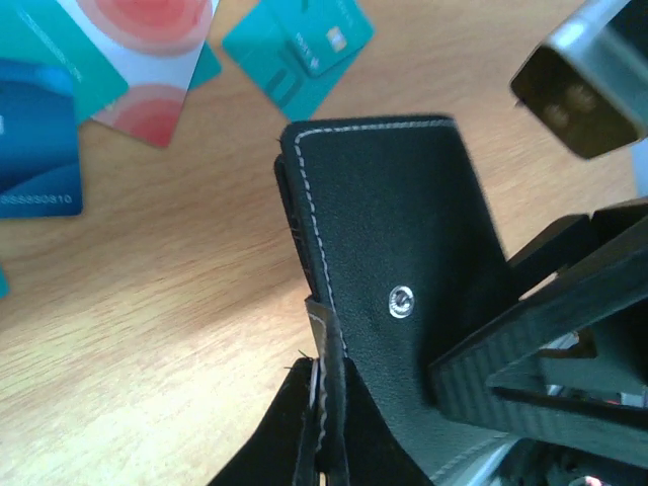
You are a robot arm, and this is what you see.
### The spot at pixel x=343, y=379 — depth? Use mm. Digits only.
79

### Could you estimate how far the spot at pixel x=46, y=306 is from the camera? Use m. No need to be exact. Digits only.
0.14

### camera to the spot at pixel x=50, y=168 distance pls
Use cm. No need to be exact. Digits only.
14

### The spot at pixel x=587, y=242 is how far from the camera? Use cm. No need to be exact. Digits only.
14

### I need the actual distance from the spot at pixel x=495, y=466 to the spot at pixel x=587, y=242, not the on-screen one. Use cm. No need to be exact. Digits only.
23

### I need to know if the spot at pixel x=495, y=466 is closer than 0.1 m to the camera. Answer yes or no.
No

